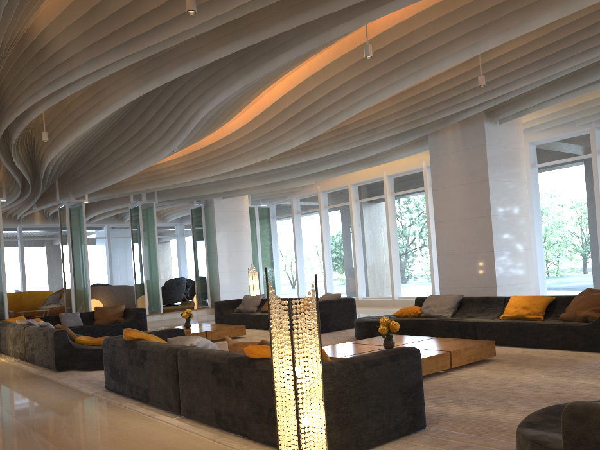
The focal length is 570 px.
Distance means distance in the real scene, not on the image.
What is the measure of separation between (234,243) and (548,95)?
36.4ft

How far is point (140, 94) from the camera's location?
24.2 feet

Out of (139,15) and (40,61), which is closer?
(139,15)

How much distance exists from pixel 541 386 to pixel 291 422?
3.08m

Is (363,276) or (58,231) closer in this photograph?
(363,276)

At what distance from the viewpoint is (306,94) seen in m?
9.20

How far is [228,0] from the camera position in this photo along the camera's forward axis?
204 inches

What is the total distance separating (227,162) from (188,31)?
7097mm

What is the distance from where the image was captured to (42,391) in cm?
643

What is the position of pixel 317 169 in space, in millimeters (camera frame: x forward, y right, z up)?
(13891, 430, 1329)

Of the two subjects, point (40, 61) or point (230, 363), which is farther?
point (40, 61)

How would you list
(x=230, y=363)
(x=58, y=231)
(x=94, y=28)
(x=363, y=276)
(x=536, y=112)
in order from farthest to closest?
(x=58, y=231), (x=363, y=276), (x=536, y=112), (x=94, y=28), (x=230, y=363)

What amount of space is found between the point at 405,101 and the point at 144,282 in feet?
32.0

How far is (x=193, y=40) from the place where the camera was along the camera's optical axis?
253 inches

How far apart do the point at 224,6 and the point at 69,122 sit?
4.77 m

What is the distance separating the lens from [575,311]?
6.73m

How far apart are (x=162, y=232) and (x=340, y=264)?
34.4ft

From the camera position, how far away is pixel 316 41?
6128 mm

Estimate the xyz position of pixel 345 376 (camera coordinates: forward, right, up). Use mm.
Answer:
(3385, 277, -916)

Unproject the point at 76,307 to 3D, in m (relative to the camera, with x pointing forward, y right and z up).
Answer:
(15.87, -6.19, -2.29)

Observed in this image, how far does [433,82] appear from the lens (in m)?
8.84

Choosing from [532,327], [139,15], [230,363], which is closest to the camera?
[230,363]

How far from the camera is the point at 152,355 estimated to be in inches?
201
